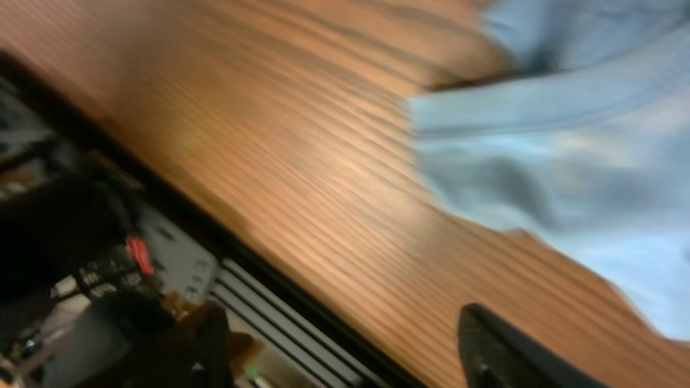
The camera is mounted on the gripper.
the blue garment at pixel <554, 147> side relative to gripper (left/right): right
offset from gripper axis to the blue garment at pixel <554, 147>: right by 9 cm and up by 3 cm
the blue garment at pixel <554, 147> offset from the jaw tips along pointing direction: 7 cm
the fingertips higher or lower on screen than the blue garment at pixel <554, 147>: lower
